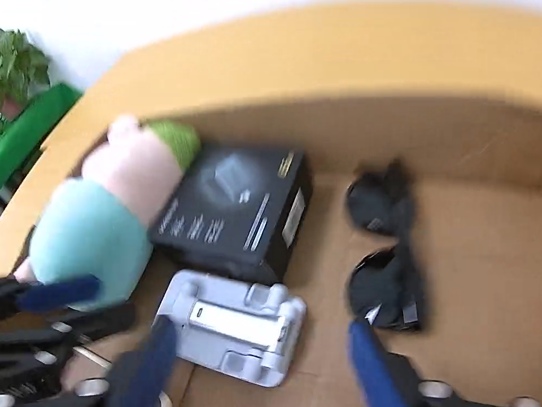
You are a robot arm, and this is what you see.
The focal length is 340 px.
From the plush pig at (94, 223) to the cardboard box at (234, 213) it is 107 millimetres.
A gripper closing on the cardboard box at (234, 213) needs an opening of about 106 millimetres.
The cardboard box at (234, 213) is at a depth of 242 millimetres.
Seen from the camera, the plush pig at (94, 223) lies at a depth of 233 millimetres.
